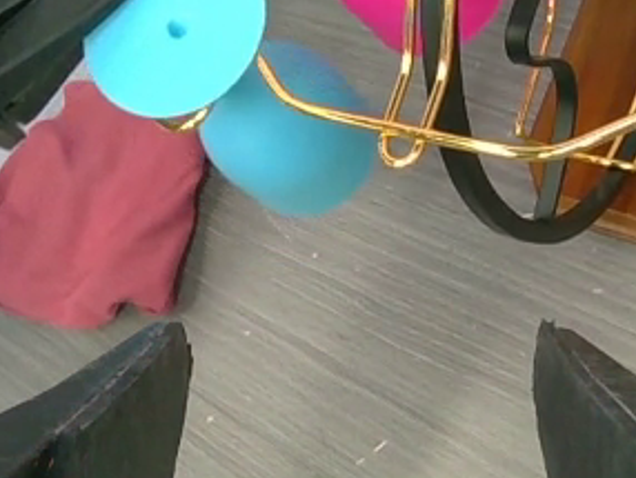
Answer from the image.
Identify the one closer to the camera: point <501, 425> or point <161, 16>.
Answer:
Point <161, 16>
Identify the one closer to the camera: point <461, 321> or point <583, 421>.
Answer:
Point <583, 421>
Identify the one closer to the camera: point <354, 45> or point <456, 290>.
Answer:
Point <456, 290>
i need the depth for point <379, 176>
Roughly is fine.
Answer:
59 cm
